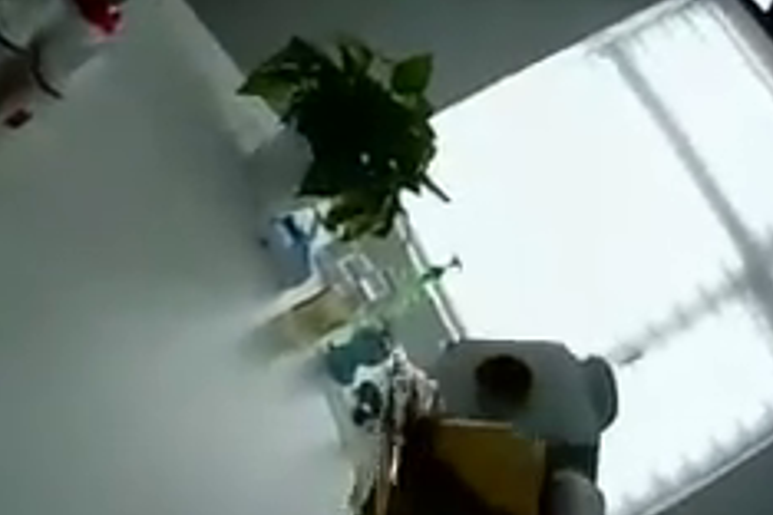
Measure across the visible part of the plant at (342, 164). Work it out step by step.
Real size ≈ 34.2 cm
Edges: (335, 55), (348, 236)
Apparent size = √((348 - 335)² + (236 - 55)²) = 181 px
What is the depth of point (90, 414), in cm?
38.8
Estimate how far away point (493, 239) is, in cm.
259.1
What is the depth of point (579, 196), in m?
2.580
